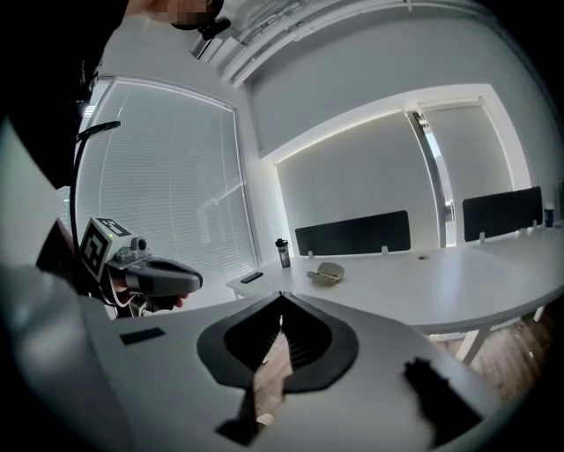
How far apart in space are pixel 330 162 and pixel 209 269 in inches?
50.04

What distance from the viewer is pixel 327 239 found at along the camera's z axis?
3.106ft

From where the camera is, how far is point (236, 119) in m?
1.156

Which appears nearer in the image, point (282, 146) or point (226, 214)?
point (226, 214)

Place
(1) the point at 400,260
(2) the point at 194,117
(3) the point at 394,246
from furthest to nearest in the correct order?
(2) the point at 194,117
(3) the point at 394,246
(1) the point at 400,260

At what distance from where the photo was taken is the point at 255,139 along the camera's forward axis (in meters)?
1.300

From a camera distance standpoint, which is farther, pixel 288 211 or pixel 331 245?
pixel 288 211

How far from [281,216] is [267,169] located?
527 mm

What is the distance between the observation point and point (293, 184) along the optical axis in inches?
51.36

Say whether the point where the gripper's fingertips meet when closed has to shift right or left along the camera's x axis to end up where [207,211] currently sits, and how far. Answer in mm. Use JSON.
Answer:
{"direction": "left", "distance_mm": 538}

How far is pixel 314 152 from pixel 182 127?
3.758ft

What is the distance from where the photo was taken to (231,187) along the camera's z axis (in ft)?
3.428

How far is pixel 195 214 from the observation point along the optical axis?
80.4 centimetres

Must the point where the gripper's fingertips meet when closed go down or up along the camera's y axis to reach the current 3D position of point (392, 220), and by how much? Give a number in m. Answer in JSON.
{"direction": "up", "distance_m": 0.077}

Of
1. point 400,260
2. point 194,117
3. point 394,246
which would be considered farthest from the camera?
point 194,117

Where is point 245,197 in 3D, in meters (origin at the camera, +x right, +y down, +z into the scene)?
(-0.338, -0.238, 1.136)

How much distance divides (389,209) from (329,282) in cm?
73.7

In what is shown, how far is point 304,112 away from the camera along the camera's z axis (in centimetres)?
98.5

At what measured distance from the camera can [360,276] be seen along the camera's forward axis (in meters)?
0.557

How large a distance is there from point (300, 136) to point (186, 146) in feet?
3.089

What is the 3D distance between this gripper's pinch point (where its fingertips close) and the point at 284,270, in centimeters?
83.0

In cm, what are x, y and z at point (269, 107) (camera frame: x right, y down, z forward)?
(-16.3, -132.7, 121.6)

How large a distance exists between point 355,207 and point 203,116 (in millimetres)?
1541

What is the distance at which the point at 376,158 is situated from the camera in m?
0.833

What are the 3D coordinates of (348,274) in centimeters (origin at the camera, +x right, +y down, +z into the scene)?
(33.1, 25.9, 61.4)

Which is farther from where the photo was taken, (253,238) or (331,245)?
(253,238)

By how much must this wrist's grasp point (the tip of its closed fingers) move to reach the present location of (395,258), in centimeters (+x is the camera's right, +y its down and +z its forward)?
(64.5, 14.1, 50.9)
